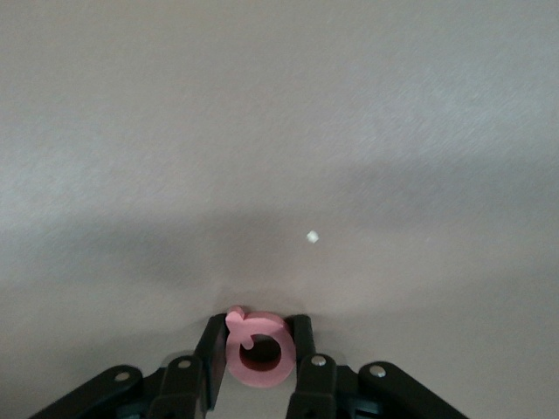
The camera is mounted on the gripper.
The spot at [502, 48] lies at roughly 14.7 centimeters from the camera.
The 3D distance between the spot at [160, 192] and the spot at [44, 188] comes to 5.5 centimeters.
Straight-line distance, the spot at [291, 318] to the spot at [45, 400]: 12.7 centimeters.
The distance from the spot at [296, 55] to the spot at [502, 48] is 9.0 centimeters.
